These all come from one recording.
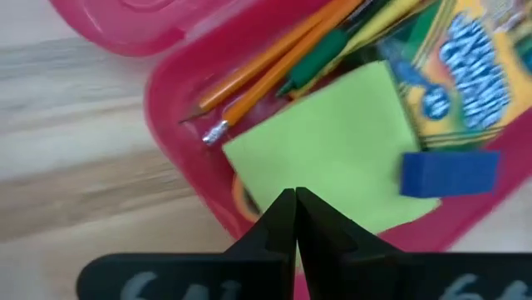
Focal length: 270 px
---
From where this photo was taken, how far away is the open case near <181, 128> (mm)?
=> 140
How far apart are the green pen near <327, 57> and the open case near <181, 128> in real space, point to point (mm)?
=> 83
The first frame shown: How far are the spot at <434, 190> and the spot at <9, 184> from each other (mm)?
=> 198
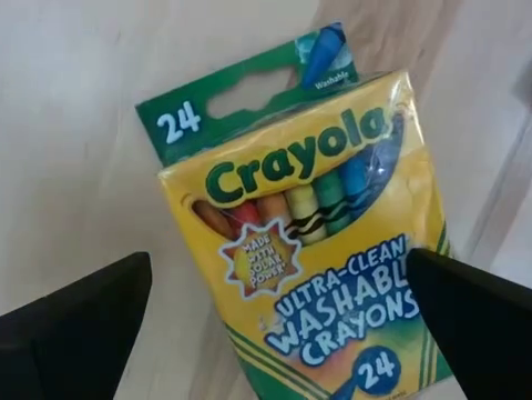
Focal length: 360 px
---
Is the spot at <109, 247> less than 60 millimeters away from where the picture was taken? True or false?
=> false
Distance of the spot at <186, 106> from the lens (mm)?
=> 108
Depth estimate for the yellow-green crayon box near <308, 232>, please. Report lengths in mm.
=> 93
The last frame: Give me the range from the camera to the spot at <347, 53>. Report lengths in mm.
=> 117
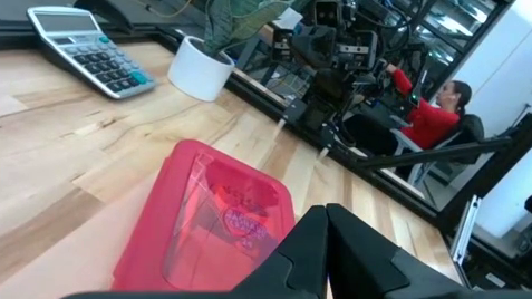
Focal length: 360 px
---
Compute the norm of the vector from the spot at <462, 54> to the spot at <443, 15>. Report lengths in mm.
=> 495
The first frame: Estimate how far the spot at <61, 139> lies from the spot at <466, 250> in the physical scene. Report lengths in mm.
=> 247
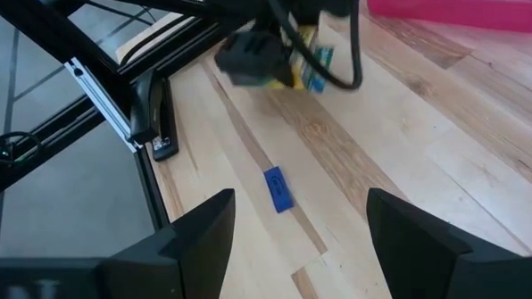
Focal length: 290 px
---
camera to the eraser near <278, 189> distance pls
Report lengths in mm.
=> 315
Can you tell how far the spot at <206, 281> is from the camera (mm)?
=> 75
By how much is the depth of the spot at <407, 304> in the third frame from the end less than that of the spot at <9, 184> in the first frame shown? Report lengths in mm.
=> 23
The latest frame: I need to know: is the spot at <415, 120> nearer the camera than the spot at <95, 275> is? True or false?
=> false
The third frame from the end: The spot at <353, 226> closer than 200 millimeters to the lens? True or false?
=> true
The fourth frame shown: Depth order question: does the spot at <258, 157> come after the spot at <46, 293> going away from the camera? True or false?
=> true
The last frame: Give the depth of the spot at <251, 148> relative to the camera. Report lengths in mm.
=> 360
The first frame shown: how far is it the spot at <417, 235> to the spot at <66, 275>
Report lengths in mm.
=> 198
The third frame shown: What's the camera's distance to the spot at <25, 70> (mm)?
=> 432
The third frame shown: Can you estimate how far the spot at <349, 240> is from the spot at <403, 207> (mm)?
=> 754
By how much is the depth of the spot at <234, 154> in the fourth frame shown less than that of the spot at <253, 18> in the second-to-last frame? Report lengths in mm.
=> 221
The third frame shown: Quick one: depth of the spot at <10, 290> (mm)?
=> 229
